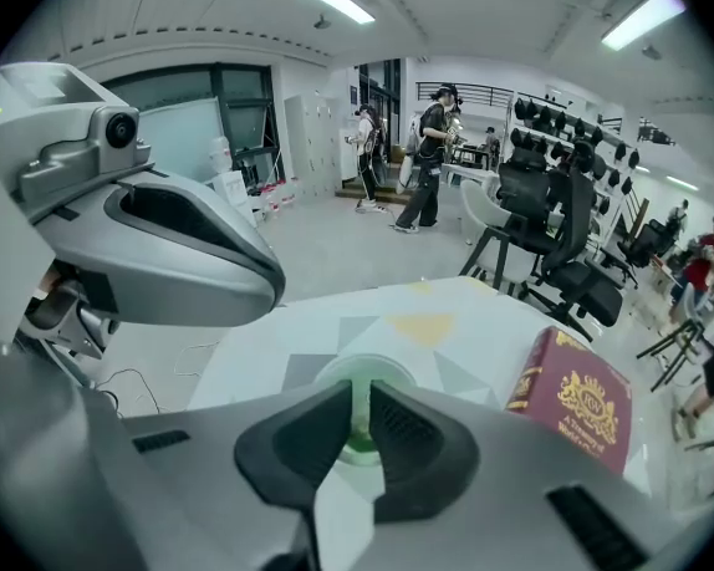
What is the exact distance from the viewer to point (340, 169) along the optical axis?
3.38 metres

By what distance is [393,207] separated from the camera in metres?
2.81

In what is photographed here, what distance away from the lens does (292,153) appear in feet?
9.01

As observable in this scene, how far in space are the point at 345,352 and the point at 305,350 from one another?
0.05 m

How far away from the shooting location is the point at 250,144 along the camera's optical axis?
2.55 m

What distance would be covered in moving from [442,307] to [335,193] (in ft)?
12.41

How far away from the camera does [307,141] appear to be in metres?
2.51

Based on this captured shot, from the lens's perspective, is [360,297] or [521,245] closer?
[360,297]

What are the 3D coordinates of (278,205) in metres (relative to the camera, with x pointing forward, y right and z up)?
(2.638, -1.214, 1.222)

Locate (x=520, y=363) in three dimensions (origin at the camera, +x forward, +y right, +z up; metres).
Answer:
(0.180, 0.209, -0.100)

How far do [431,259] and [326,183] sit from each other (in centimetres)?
258.6

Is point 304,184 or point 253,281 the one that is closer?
point 253,281

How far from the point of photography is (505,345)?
0.21m

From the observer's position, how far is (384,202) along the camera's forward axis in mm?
3037

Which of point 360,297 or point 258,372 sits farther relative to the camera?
point 360,297

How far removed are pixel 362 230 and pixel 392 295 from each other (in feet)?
6.60

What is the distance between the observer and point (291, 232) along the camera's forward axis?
7.534ft
